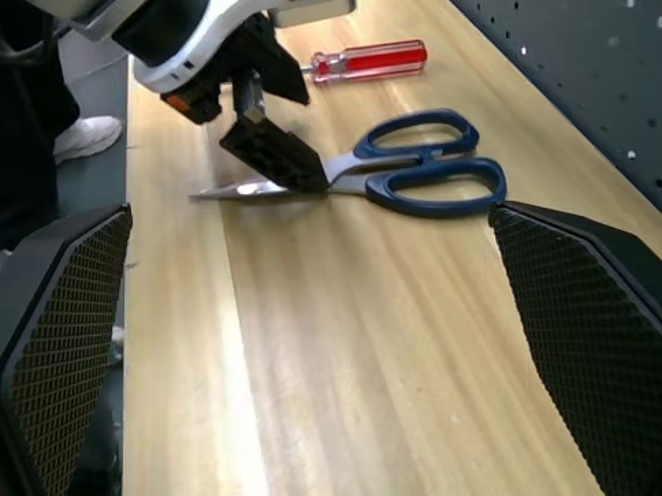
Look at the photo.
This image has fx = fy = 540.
**Question:** How long is the handle seen at (382, 186) from one end to the other, in inches?
**Answer:** 3.1 inches

